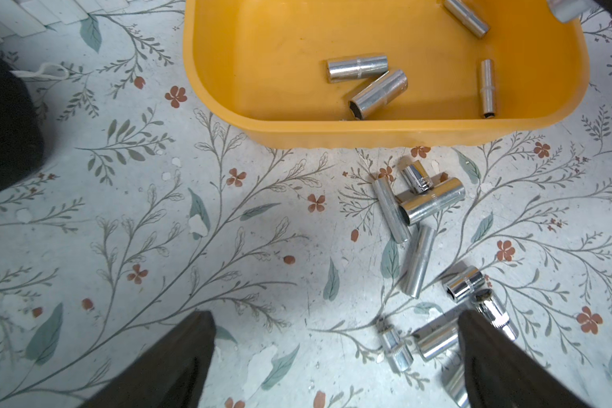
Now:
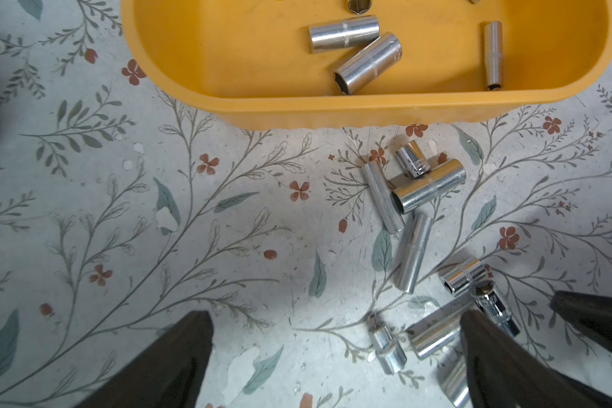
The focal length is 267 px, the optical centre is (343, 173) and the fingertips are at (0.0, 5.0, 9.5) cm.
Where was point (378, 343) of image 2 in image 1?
[386, 344]
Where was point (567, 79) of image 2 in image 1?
[550, 109]
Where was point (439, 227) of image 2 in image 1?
[442, 238]
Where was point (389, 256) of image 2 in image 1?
[397, 264]
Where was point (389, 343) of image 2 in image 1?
[397, 343]
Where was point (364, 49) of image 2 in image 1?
[375, 81]
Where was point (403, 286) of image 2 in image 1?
[409, 291]
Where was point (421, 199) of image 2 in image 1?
[425, 212]
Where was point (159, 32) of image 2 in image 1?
[206, 65]
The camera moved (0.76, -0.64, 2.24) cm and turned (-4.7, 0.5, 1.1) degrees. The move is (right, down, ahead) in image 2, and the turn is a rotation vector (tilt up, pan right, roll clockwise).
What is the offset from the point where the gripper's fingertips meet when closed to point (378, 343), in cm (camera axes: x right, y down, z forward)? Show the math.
Same point in image 1: (386, 344)
Lens distortion: small
Corrected for the turn = (386, 344) rotated by (4.7, -0.5, -1.1) degrees = (385, 314)
Parallax in y = 314 - 343 = -29 px
Pixels from centre = 314 - 173 = 141 px
Depth = (focal length * move down - pixels from centre * move ahead) / parallax = (267 * (-0.64) - 141 * 2.24) / (-29) = (-170.88 - 315.84) / (-29) = -486.72 / (-29) = 16.8 cm
Right of the camera ~ 2.2 cm
Down from the camera ~ 10.0 cm
Offset = (right, down, depth) - fingertips = (2.2, 10.0, 16.8) - (0.0, 5.0, 9.5) = (2.2, 5.0, 7.3) cm
Would closing now pinch that exact spot? no
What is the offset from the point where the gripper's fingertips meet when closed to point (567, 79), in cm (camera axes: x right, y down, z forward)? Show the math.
Same point in image 1: (550, 109)
Lens distortion: small
Corrected for the turn = (550, 109) rotated by (4.7, -0.5, -1.1) degrees = (550, 82)
Parallax in x = 550 - 567 = -17 px
Pixels from centre = 550 - 343 = 207 px
Depth = (focal length * move right - pixels from centre * move ahead) / parallax = (267 * 0.76 - 207 * 2.24) / (-17) = (202.92 - 463.68) / (-17) = -260.76 / (-17) = 15.3 cm
Right of the camera ~ 12.9 cm
Down from the camera ~ -5.1 cm
Offset = (right, down, depth) - fingertips = (12.9, -5.1, 15.3) - (0.0, 5.0, 9.5) = (12.9, -10.1, 5.8) cm
Would closing now pinch that exact spot? no
